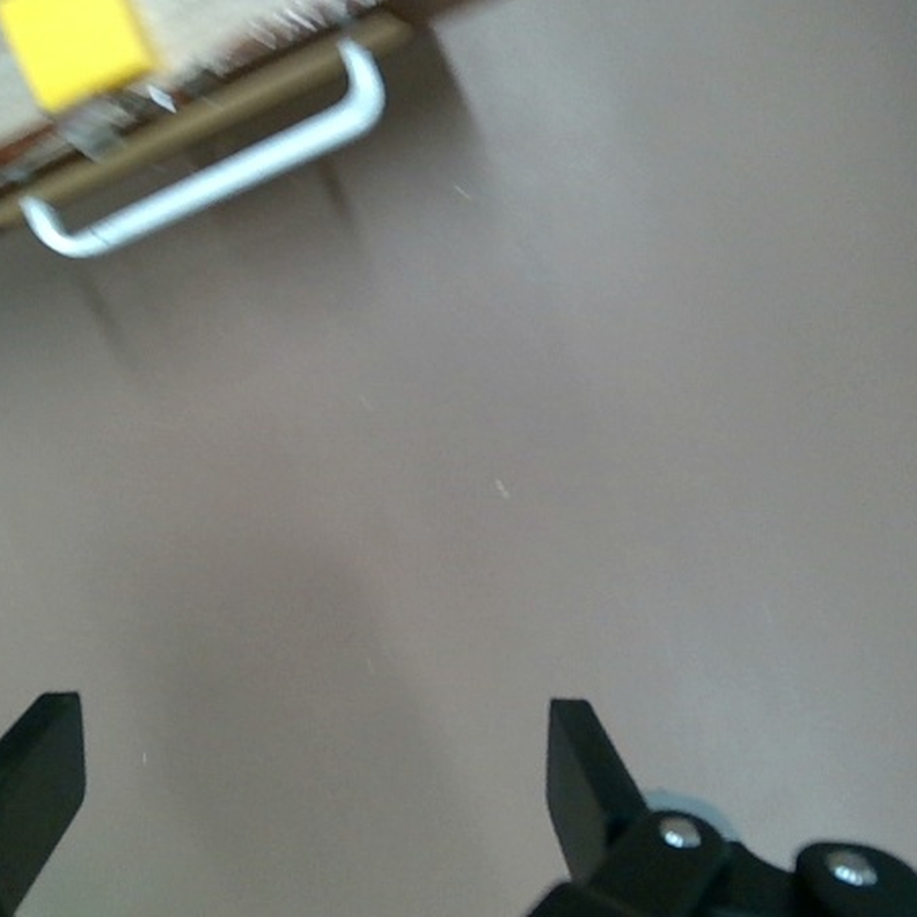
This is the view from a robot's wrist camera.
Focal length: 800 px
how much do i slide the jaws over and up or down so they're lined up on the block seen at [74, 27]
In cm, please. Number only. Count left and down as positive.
(11.3, -20.7)
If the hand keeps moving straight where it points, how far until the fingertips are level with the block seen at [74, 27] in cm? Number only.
19.1
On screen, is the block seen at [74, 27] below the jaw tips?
no
